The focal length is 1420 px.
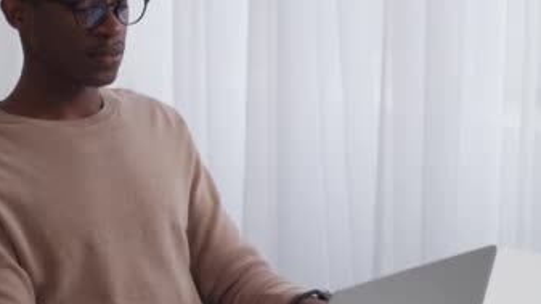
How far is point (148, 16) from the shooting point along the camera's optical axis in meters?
3.83

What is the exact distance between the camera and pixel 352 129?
3.41m

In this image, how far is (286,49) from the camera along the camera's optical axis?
3473mm

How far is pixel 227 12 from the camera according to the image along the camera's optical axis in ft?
12.0

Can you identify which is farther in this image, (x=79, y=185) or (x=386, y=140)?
(x=386, y=140)

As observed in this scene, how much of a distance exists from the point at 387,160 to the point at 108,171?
1.36 metres

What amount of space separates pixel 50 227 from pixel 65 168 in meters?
0.09

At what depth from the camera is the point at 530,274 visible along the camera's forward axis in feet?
7.25

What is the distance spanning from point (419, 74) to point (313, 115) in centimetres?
34

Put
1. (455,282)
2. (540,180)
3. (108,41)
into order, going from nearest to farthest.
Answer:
1. (455,282)
2. (108,41)
3. (540,180)

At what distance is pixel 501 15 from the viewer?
315 centimetres

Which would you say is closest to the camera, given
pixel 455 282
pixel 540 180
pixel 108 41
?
pixel 455 282

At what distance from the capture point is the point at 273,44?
3.52 metres

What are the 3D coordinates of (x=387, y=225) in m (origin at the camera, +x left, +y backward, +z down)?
(-0.28, -3.39, 0.18)

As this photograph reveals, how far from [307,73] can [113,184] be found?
1.45 metres

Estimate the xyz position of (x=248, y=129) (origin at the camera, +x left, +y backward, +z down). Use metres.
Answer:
(0.06, -3.59, -0.06)

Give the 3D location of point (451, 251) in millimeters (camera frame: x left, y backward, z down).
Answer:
(-424, -3311, 233)

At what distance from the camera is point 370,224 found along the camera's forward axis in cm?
347

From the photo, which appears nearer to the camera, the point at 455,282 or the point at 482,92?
the point at 455,282

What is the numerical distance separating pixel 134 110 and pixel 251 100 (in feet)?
4.55

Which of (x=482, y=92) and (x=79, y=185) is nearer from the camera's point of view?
(x=79, y=185)

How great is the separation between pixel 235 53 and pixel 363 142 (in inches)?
18.8

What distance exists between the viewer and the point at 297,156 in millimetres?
3531
